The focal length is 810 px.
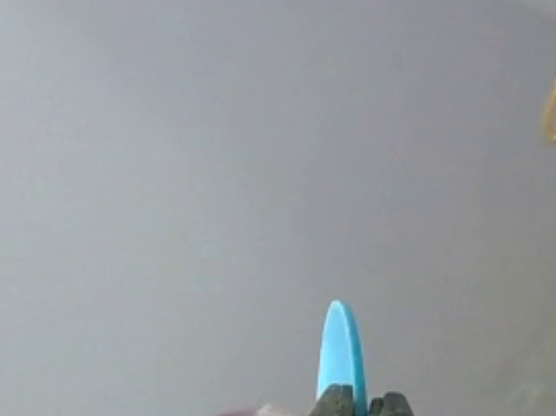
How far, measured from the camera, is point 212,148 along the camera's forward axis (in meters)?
0.87

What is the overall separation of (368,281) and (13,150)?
38.4 cm

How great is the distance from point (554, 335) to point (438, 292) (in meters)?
0.14

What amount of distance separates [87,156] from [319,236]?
9.81 inches

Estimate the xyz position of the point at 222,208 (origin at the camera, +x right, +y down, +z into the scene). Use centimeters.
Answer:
(-5.5, 0.2, 86.7)

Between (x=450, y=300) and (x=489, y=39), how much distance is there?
29.0 cm

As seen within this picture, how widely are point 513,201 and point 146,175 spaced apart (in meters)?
0.39

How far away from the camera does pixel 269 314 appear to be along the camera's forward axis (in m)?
0.86

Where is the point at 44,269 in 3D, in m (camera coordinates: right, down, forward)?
(-0.234, 0.065, 0.859)

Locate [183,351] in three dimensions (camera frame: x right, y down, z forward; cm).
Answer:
(-9.6, 15.0, 85.1)

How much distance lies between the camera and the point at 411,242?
34.11 inches

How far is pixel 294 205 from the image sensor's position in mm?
869

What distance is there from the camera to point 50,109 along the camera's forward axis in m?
0.88

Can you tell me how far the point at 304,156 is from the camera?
2.868ft

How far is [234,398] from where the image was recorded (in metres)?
0.85

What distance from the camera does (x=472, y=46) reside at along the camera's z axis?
2.917 ft

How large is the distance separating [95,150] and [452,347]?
1.398 feet

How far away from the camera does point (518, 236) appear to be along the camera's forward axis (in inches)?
34.21
